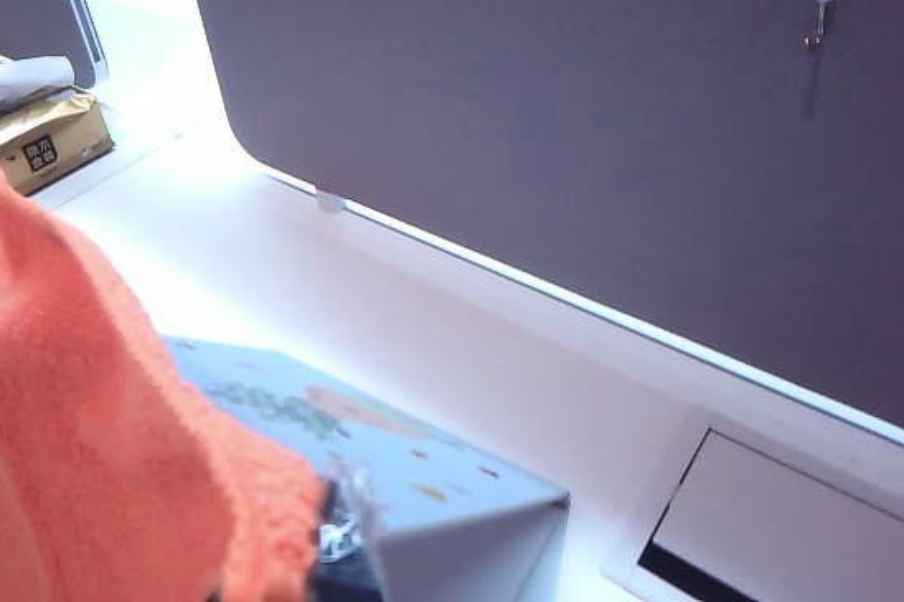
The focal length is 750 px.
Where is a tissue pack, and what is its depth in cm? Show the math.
Pixel: (55, 132)
Edges: (21, 106), (55, 179)
Span in the image = sqrt((55 - 21)**2 + (179 - 106)**2) = 81 px
Real span ~ 6.9 cm
Depth = focal length * real span / span in the image = 750 * 6.9 / 81 = 63.9 cm
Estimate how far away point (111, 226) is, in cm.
61.6
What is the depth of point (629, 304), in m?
0.454
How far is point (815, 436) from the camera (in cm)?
40.4
